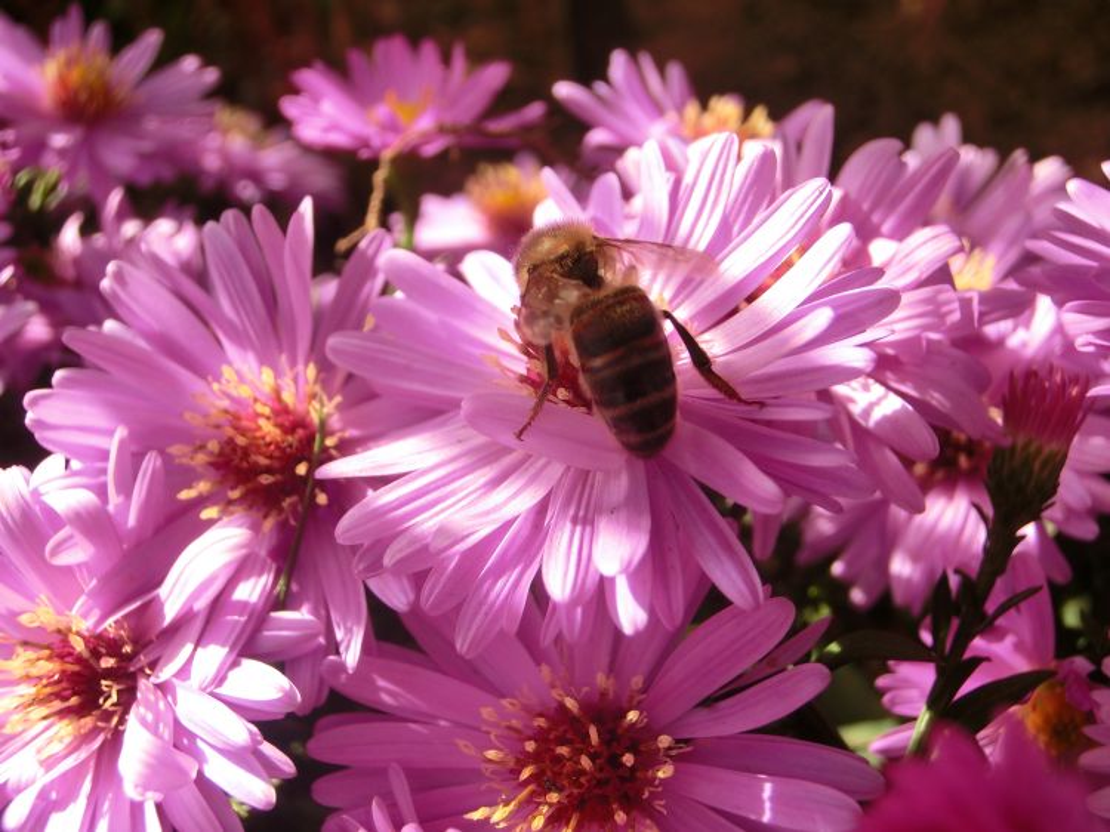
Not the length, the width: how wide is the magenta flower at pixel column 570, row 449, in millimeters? 28mm.
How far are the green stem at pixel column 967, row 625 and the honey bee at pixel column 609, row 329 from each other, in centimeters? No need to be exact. 2cm.
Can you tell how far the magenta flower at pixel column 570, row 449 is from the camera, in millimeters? 72mm.
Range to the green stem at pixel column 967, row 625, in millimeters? 76mm.
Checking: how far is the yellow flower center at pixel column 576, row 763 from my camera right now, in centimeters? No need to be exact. 8cm.
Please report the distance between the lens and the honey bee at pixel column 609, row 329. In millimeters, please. 73mm.
